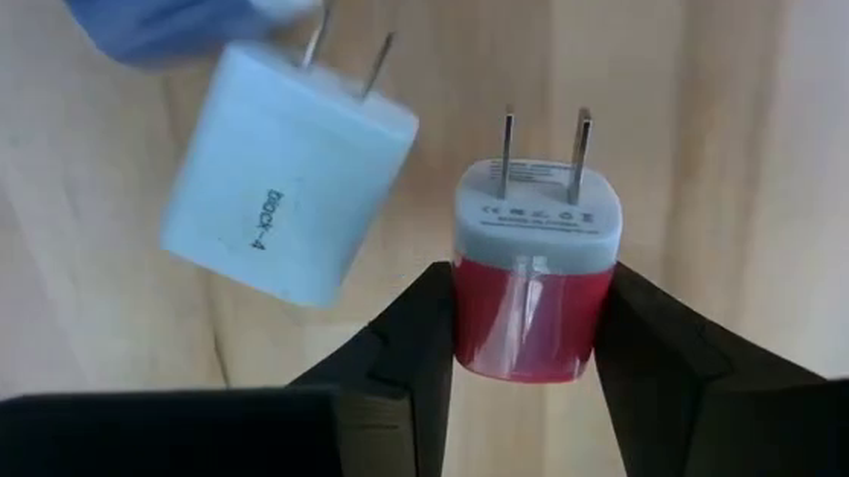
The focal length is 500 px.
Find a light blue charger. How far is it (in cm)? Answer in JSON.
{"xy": [281, 185], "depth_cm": 9.7}
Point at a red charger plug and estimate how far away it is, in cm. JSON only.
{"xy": [535, 291], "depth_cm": 8.3}
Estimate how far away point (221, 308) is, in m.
0.139
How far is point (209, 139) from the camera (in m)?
0.092
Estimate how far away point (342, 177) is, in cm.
9.9
